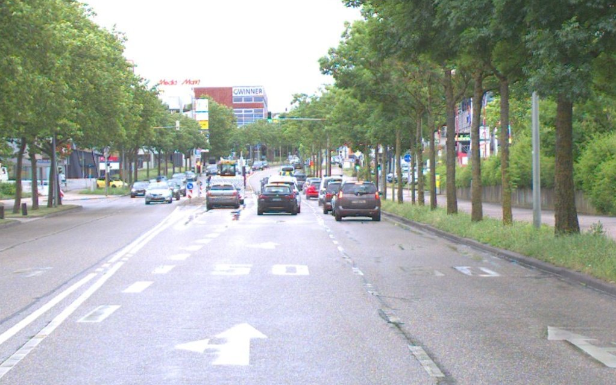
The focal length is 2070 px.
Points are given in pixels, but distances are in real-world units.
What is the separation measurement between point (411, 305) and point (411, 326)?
12.9 feet

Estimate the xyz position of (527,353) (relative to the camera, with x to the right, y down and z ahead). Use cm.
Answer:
(198, 145, 1866)

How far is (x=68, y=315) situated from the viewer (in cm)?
2351

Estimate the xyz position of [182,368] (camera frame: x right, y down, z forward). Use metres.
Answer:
(-1.03, 1.44, 16.98)

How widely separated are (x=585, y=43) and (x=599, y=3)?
954mm

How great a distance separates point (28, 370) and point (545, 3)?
2250 cm

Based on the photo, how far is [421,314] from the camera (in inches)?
951

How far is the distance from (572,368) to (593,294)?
1139 centimetres

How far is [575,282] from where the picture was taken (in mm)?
31738

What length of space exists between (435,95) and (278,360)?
2308 inches

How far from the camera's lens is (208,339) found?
19.9 metres

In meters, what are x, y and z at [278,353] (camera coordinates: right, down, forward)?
(-0.26, 1.43, 18.47)

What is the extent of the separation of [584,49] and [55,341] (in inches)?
759

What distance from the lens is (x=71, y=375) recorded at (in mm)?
16231

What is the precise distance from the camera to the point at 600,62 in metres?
37.3

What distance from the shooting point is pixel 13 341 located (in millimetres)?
19468

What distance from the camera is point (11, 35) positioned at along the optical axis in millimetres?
53371

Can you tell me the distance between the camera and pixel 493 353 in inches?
739
